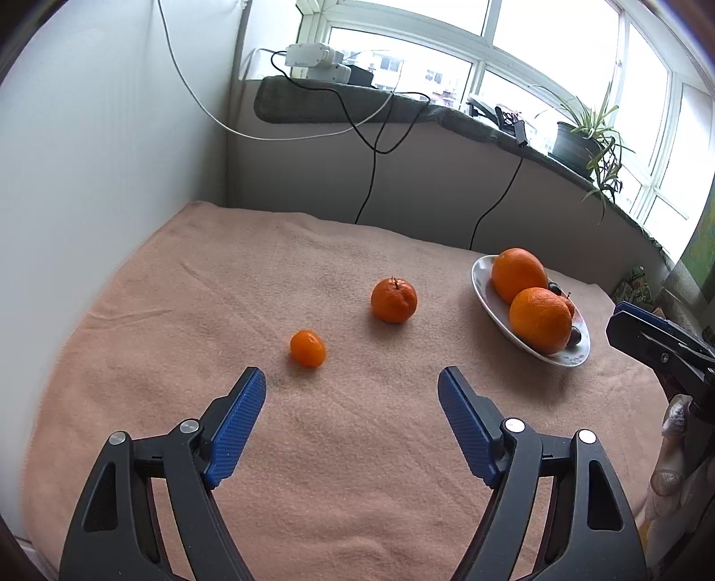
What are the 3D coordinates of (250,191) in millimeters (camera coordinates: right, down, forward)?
(-196, -201, 471)

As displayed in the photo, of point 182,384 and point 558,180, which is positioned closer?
point 182,384

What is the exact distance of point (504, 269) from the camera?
0.891ft

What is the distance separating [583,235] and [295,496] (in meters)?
0.778

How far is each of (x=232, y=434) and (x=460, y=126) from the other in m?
0.512

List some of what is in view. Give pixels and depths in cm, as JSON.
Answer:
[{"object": "tangerine", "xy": [394, 301], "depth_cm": 23.1}, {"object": "peach blanket", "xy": [358, 469], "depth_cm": 14.4}, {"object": "tiny kumquat", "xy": [307, 349], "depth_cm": 19.1}]

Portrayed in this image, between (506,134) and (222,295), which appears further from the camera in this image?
(506,134)

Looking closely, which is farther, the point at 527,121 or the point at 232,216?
the point at 527,121

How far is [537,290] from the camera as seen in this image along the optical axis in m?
0.225

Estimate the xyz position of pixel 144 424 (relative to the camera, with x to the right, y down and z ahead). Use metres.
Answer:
(-0.137, 0.083, 0.127)

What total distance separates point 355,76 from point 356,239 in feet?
1.084

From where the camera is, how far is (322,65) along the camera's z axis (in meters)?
0.343

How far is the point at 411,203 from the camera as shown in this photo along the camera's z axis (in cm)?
47.7

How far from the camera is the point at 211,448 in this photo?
62 millimetres

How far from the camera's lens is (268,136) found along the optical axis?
15.92 inches

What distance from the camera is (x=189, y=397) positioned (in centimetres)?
15.3

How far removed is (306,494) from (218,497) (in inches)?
2.03

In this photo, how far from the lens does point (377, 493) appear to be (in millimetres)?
133
